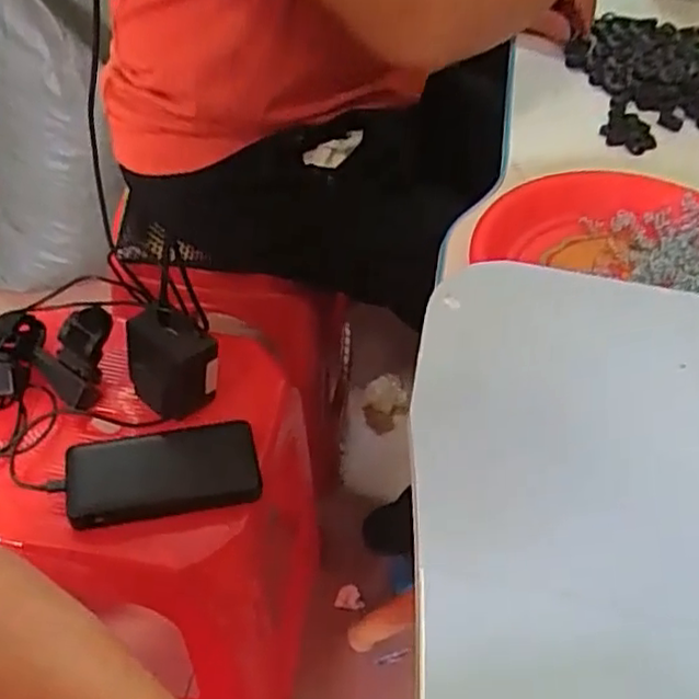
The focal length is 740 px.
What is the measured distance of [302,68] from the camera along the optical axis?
0.646 metres

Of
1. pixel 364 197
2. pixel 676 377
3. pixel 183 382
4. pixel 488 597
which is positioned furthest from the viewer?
pixel 364 197

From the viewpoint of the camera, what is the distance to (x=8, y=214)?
136.8cm

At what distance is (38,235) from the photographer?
4.421ft

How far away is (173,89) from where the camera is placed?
0.693 metres

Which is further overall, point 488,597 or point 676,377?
point 676,377

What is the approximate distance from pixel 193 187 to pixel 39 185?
657 millimetres

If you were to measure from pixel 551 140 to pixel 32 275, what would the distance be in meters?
1.101

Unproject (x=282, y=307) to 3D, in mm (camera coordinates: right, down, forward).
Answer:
(-85, -51, 918)

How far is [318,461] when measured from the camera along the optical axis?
1.153m

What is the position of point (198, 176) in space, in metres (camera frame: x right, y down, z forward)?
(-0.147, -0.167, 0.722)

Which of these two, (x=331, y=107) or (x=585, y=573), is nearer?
(x=585, y=573)

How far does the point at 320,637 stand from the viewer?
39.92 inches

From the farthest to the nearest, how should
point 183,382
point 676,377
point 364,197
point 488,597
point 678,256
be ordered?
point 364,197, point 183,382, point 678,256, point 676,377, point 488,597

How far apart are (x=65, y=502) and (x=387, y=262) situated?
15.23 inches

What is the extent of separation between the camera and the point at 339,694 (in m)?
0.982

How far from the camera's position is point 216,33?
24.25 inches

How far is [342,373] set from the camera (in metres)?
1.178

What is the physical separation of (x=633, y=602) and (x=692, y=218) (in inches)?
13.60

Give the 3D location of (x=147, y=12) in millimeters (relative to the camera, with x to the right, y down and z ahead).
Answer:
(-185, -306, 682)

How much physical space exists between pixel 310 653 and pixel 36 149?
909mm

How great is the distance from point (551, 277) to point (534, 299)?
0.019 m

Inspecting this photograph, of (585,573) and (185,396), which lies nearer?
(585,573)
